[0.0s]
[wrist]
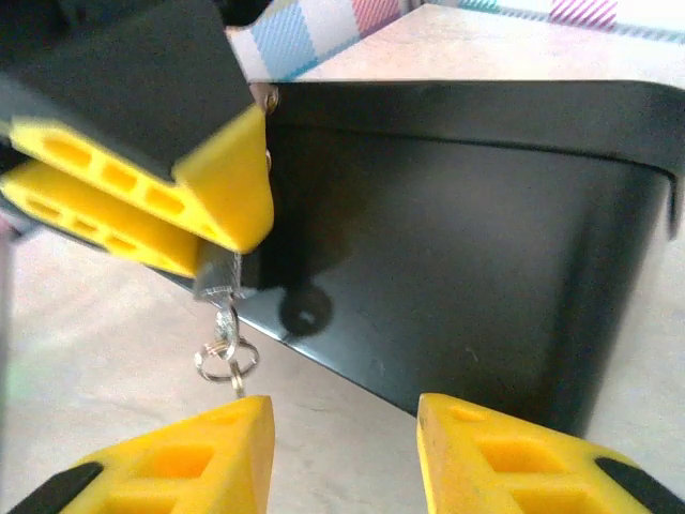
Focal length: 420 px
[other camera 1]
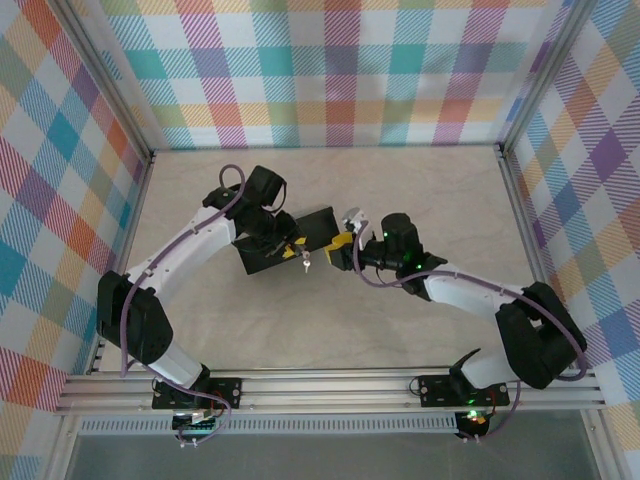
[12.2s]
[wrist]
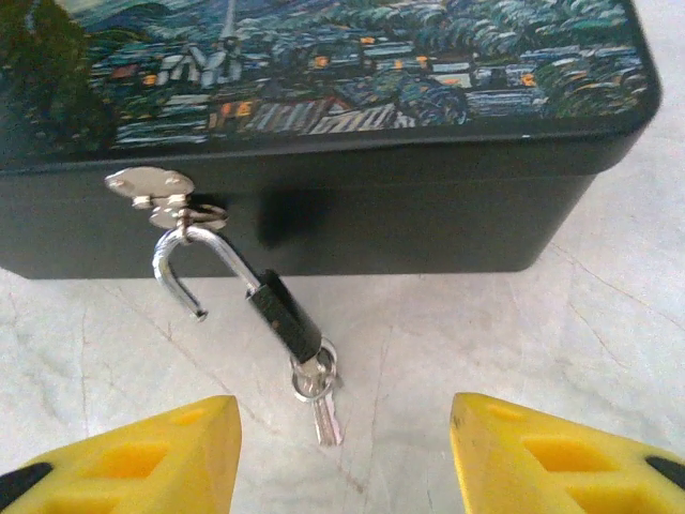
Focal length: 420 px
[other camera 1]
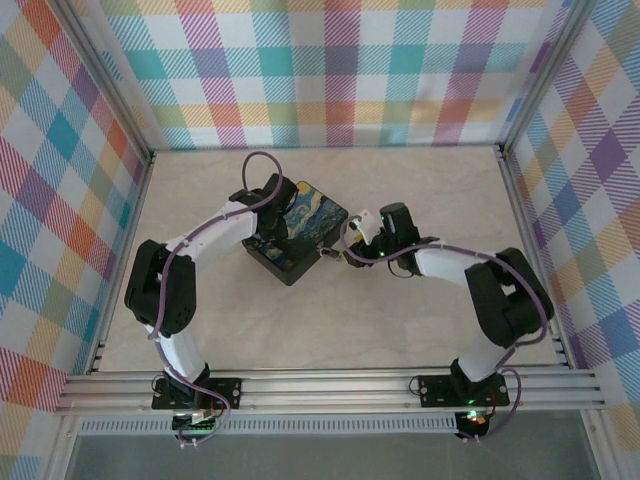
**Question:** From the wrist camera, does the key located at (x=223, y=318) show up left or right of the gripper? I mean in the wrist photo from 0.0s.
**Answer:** left

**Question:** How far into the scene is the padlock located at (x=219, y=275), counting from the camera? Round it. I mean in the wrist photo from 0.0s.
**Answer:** 13 cm

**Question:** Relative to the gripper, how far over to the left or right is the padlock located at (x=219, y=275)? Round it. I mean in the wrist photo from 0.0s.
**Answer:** left by 4 cm

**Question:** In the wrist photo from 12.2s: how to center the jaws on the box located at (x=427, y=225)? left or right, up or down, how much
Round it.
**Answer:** right by 3 cm; up by 2 cm

